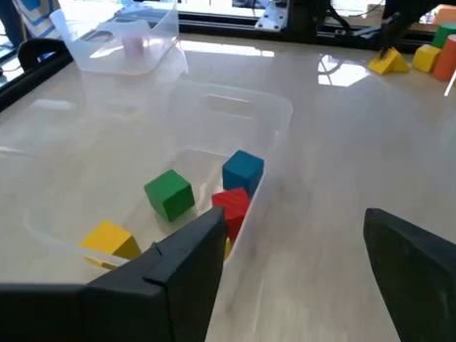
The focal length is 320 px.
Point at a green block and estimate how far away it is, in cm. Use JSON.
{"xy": [168, 189], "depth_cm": 27.6}
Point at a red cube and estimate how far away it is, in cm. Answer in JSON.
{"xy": [231, 199], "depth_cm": 26.8}
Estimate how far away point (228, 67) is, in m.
0.513
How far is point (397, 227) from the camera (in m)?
0.086
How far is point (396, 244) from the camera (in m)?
0.082
